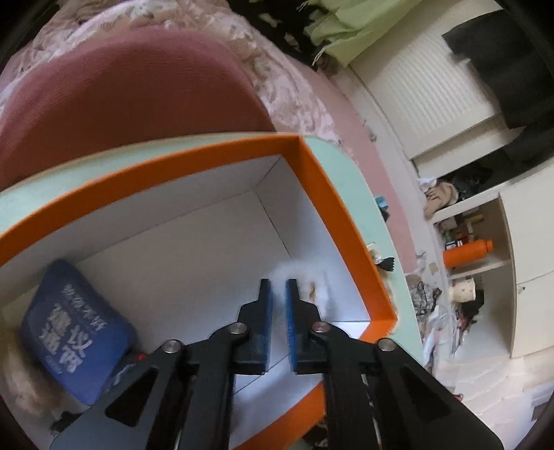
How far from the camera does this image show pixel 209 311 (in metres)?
0.11

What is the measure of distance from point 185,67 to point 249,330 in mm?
185

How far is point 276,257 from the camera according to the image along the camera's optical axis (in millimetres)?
147

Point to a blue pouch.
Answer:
(72, 328)

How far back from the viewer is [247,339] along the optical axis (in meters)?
0.07

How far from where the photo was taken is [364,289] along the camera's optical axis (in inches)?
4.39

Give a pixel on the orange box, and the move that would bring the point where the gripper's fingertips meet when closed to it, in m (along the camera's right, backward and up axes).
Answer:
[329, 193], offset (0.028, 0.022, 0.055)

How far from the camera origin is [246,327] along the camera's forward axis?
76mm

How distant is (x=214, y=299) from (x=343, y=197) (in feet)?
0.53

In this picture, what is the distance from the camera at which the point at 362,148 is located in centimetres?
67.0

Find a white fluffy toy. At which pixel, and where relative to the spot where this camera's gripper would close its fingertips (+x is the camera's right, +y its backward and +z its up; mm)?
[311, 280], offset (24, -10, 2)

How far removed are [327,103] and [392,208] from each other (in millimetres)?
436

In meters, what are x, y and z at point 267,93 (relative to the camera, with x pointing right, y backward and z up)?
(-0.020, -0.446, 0.342)

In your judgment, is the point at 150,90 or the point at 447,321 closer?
the point at 150,90

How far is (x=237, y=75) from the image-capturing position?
15.3 cm

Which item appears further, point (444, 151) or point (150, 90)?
point (444, 151)

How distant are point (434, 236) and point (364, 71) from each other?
0.76m

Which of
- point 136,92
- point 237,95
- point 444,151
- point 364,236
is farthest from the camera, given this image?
point 444,151

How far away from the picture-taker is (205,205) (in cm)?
13.0

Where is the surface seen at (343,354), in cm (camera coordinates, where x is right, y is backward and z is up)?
(2.3, -6.2, -4.2)
